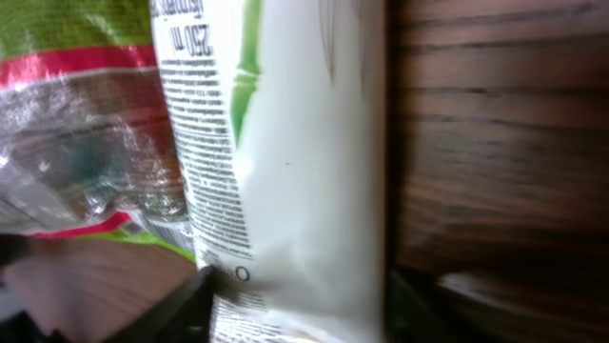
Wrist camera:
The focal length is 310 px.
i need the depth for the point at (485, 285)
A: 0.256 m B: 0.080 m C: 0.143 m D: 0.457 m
B: 0.080 m
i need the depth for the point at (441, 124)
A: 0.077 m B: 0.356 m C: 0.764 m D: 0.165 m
A: 0.077 m
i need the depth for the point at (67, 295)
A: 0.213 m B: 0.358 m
B: 0.358 m
